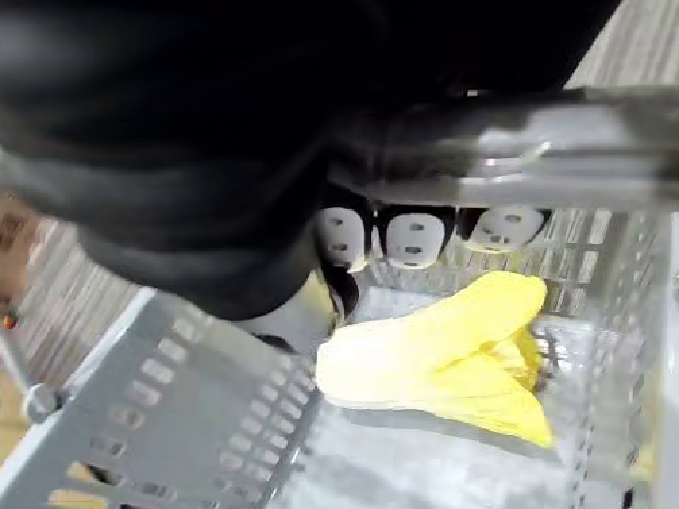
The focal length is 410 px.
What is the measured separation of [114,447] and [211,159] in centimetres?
21.7

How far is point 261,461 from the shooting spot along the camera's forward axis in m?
0.307

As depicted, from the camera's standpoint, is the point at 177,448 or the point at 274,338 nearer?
the point at 274,338

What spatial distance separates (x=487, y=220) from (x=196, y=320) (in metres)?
0.185

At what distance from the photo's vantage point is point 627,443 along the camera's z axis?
0.144 m

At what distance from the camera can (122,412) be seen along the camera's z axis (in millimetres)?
211

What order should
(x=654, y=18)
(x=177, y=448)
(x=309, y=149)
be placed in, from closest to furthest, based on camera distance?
(x=309, y=149), (x=177, y=448), (x=654, y=18)

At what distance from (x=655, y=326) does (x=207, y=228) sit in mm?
156

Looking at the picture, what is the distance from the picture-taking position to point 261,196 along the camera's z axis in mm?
63

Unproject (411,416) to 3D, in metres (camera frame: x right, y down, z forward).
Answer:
(0.053, 0.120, 0.293)

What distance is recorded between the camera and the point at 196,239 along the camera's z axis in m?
0.065

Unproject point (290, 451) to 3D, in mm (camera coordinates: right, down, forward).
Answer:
(-40, 163, 326)

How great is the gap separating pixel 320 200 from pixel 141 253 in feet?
0.110

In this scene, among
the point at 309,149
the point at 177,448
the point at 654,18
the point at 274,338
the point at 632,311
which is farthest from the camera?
the point at 654,18

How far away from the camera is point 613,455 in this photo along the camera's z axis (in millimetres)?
164

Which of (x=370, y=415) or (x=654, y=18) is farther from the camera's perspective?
(x=654, y=18)

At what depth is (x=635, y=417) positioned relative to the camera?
0.139 m

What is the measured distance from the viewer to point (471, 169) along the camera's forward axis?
0.069 m

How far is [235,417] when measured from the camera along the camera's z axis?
28.1 centimetres

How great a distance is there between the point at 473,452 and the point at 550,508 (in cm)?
5.2

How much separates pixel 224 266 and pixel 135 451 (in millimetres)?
208

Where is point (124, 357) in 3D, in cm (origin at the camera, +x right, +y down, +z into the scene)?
(-11.2, 5.4, 21.0)

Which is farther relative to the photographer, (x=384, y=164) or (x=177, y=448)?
(x=177, y=448)
